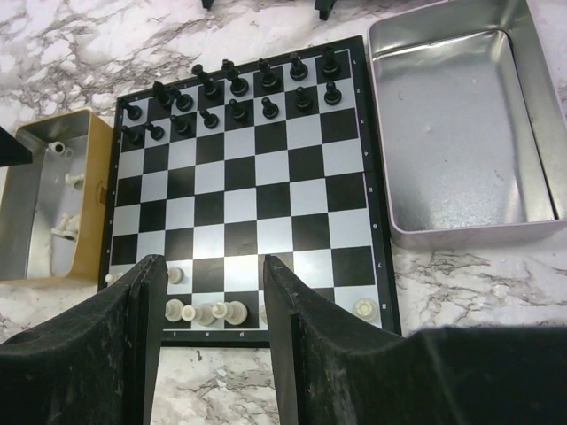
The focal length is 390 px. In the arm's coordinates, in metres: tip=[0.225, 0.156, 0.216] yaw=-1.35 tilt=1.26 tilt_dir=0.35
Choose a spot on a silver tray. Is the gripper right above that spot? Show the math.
Silver tray: pixel (484, 189)
Where the gripper would land: (310, 315)
Gap right in the image ~ 0.145 m
Gap up in the image ~ 0.087 m
Image right, in the arm's axes = (cos(yaw), sin(yaw)) = (cos(-1.35), sin(-1.35)) = (0.219, -0.976)
Image up, in the arm's axes = (-sin(yaw), cos(yaw)) = (0.976, 0.219)
Move = gap right * image right + gap up * image up = 0.145 * (0.219, -0.976) + 0.087 * (0.976, 0.219) = (0.117, -0.122) m
New position = tip + move = (0.225, 0.156) + (0.117, -0.122) = (0.342, 0.034) m
Distance to move = sqrt(0.117**2 + (-0.122)**2) = 0.169 m
Lined up (within 0.02 m)? 0.169 >= 0.02, so no
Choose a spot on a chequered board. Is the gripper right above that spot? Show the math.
Chequered board: pixel (239, 190)
Where the gripper would land: (310, 315)
Gap right in the image ~ -0.052 m
Gap up in the image ~ 0.114 m
Image right, in the arm's axes = (cos(yaw), sin(yaw)) = (cos(-1.35), sin(-1.35)) = (0.219, -0.976)
Image up, in the arm's axes = (-sin(yaw), cos(yaw)) = (0.976, 0.219)
Move = gap right * image right + gap up * image up = -0.052 * (0.219, -0.976) + 0.114 * (0.976, 0.219) = (0.100, 0.076) m
New position = tip + move = (0.225, 0.156) + (0.100, 0.076) = (0.325, 0.232) m
Distance to move = sqrt(0.100**2 + 0.076**2) = 0.126 m
Lined up (within 0.02 m)? 0.126 >= 0.02, so no
